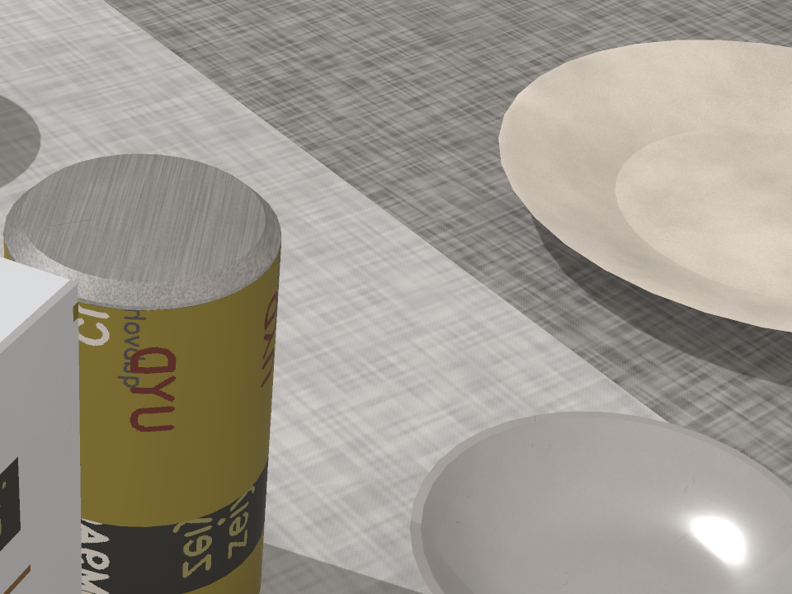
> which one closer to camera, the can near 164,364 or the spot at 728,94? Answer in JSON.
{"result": "can near 164,364"}
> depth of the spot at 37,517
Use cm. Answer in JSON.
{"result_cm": 28.0}
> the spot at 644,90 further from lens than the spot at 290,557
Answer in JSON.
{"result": true}
